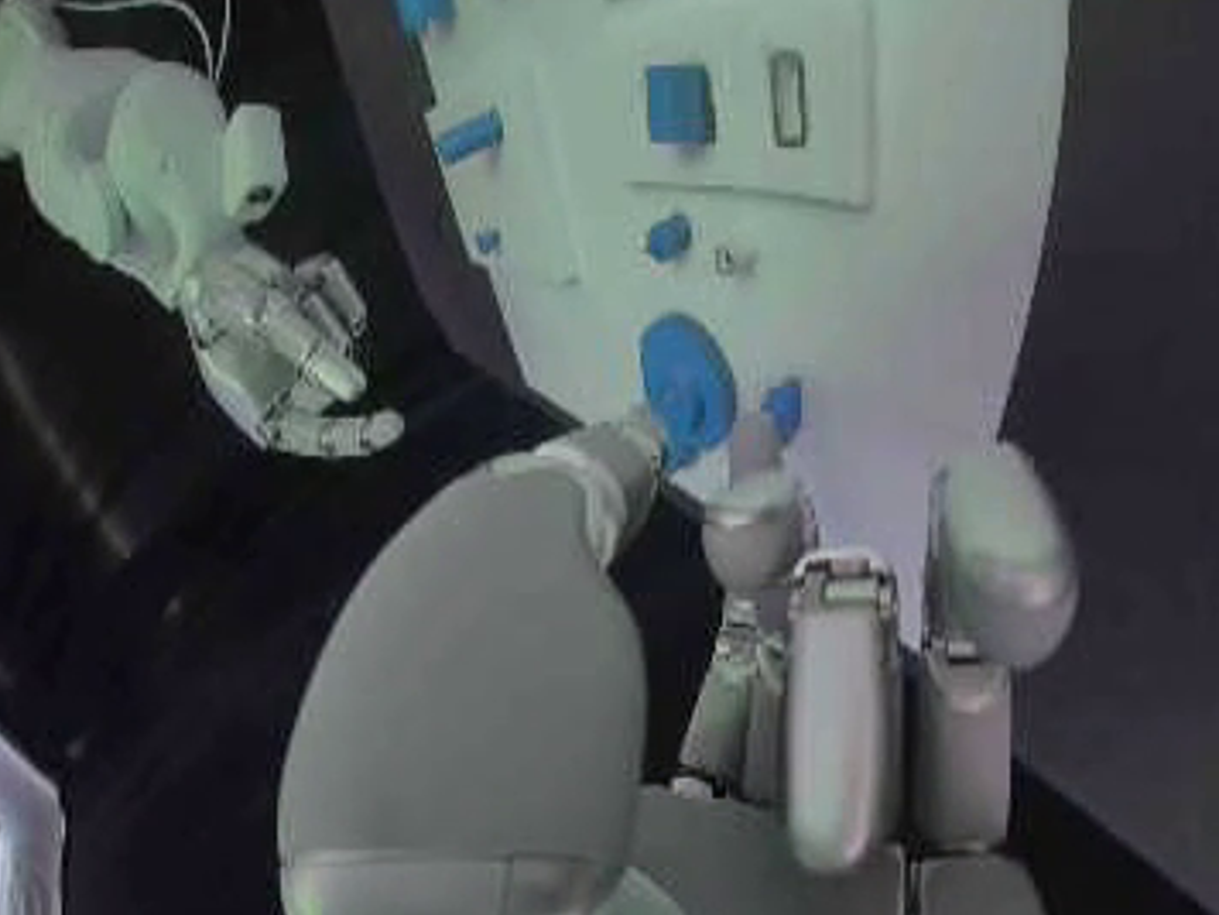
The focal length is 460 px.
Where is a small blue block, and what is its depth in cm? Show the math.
Position in the image: (676, 97)
Endpoints: (678, 65), (682, 144)
Size in the image = √((682 - 678)² + (144 - 65)²) = 79 px
True size ≈ 2.2 cm
Depth = focal length · true size / size in the image = 460 · 2.2 / 79 = 12.8 cm
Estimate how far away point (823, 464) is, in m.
0.200
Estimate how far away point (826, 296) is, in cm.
15.3
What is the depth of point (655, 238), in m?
0.182
